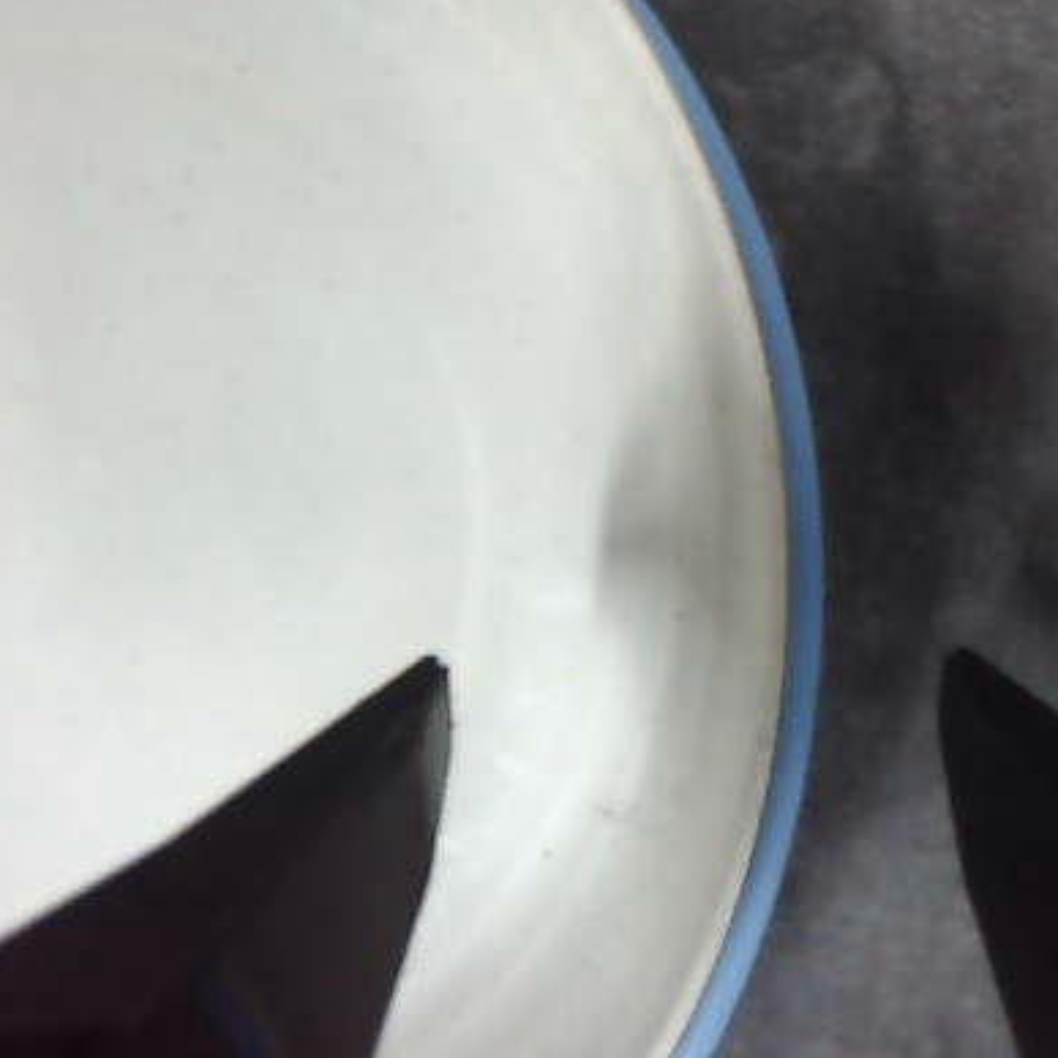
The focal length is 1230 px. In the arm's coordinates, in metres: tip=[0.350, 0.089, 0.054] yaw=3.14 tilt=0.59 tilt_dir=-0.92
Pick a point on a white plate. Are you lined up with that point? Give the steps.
White plate: pixel (282, 336)
Spot straight below the gripper: (724, 685)
Offset right in the picture ≈ -0.065 m
Offset up in the picture ≈ 0.041 m
Picture right, in the arm's axes = (cos(yaw), sin(yaw)) = (cos(3.14), sin(3.14)) = (-1.000, 0.002)
Picture up, in the arm's axes = (-sin(yaw), cos(yaw)) = (-0.002, -1.000)
Move = offset right × picture right + offset up × picture up = -0.065 × (-1.000, 0.002) + 0.041 × (-0.002, -1.000) = (0.065, -0.041) m
New position = tip + move = (0.350, 0.089) + (0.065, -0.041) = (0.415, 0.048) m
Distance to move = √(0.065² + (-0.041)²) = 0.077 m
Lined up (within 0.02 m)? 0.077 ≥ 0.02, so no
